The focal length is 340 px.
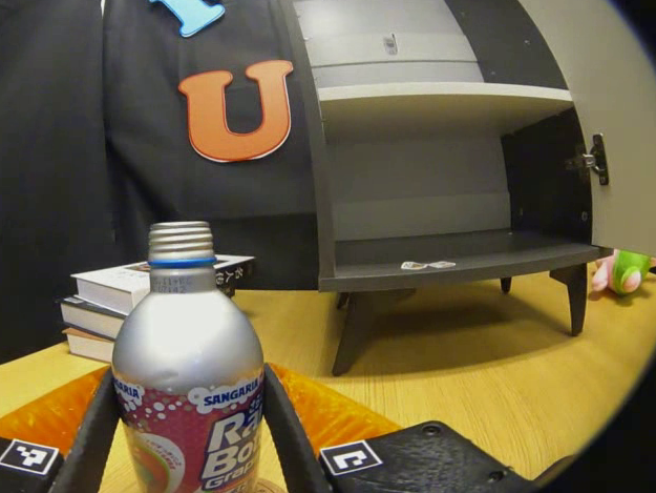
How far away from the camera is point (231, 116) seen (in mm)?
722

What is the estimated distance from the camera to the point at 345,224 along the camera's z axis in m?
0.567

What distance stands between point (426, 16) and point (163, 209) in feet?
2.683

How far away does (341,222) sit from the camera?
0.566 meters

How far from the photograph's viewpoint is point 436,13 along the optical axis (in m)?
0.524

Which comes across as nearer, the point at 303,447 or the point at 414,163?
the point at 303,447

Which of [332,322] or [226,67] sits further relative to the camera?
[226,67]

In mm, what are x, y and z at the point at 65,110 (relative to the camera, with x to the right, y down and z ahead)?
(-656, -412, 610)

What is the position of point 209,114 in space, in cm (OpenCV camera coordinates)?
(-27.1, -37.0, 72.6)

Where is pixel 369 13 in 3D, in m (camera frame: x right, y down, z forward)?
(0.140, -0.505, 0.525)

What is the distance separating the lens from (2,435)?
0.050 m

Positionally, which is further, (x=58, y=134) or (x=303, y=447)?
(x=58, y=134)

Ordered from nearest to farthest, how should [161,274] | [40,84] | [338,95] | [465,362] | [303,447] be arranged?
[303,447], [161,274], [338,95], [465,362], [40,84]

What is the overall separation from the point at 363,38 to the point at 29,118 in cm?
80.8

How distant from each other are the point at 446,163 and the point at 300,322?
39.2 cm

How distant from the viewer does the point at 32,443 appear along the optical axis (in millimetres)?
54

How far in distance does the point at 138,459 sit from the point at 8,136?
85.0cm

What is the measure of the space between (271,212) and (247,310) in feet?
0.829

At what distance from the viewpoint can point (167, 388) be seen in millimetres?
90

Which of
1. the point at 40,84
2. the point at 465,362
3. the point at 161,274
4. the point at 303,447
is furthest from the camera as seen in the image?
the point at 40,84

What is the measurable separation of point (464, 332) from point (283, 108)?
62.8 cm

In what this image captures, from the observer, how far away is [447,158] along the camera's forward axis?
1.778 ft

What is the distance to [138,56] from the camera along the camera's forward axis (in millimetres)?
718
